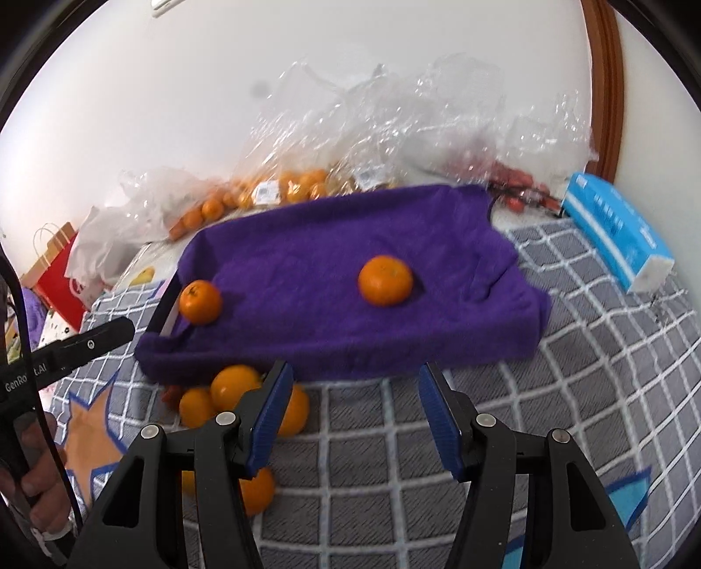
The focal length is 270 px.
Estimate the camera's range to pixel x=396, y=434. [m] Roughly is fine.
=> 0.15 m
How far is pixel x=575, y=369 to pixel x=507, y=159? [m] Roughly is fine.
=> 0.33 m
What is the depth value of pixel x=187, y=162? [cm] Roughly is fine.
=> 42 cm
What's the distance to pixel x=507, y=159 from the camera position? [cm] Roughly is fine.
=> 33 cm
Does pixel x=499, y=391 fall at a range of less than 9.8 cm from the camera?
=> no
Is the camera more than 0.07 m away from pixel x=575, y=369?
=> yes
